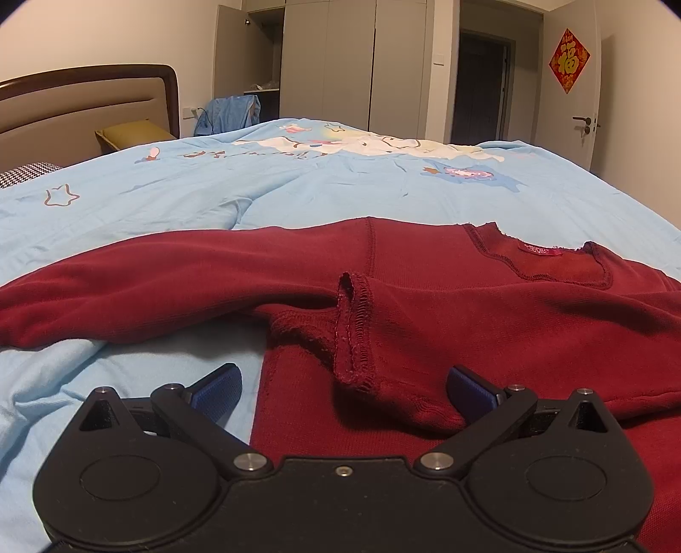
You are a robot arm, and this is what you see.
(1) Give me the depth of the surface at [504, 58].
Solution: Looks like 2971 millimetres.
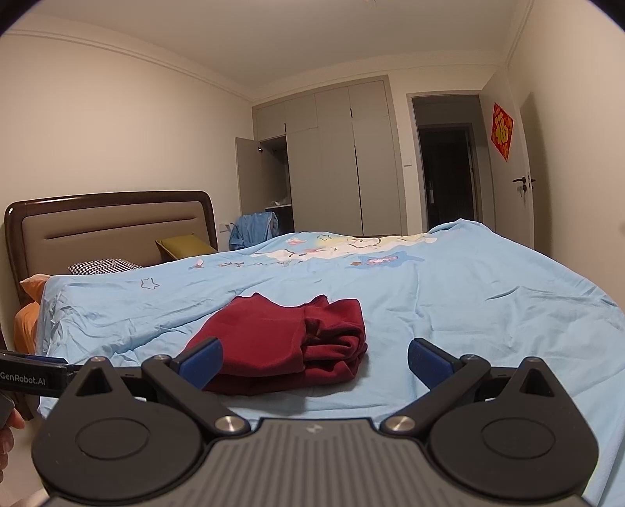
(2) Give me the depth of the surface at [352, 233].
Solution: Looks like 3229 millimetres.
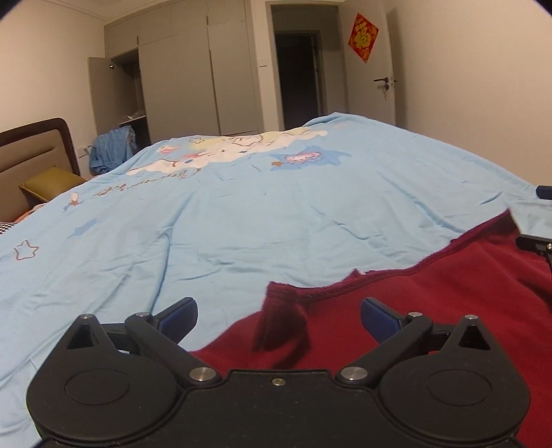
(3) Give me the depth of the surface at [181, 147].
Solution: Looks like 1351 millimetres.
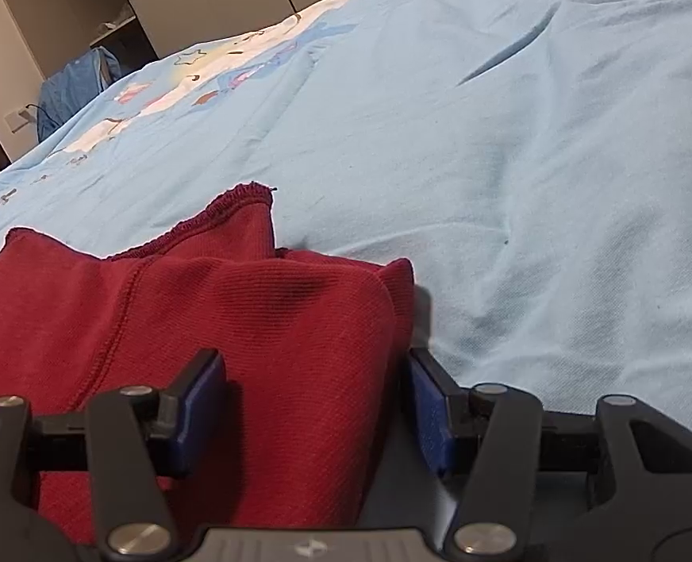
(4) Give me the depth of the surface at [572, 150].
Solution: Looks like 198 millimetres.
